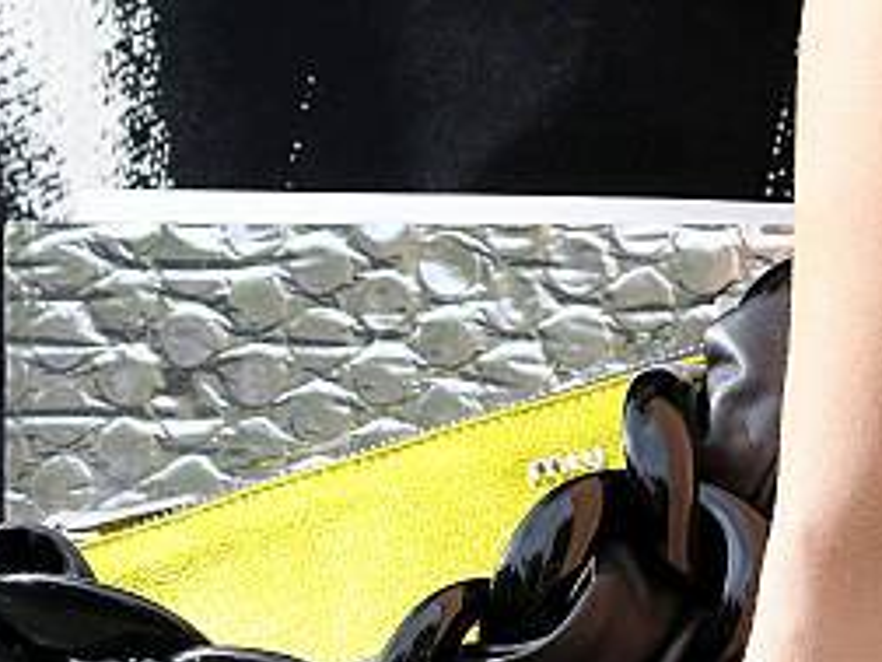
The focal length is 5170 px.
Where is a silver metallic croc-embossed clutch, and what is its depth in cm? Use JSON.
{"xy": [309, 359], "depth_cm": 112.8}
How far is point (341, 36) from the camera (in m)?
1.14
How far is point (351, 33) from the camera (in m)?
1.14
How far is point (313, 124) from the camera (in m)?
1.14
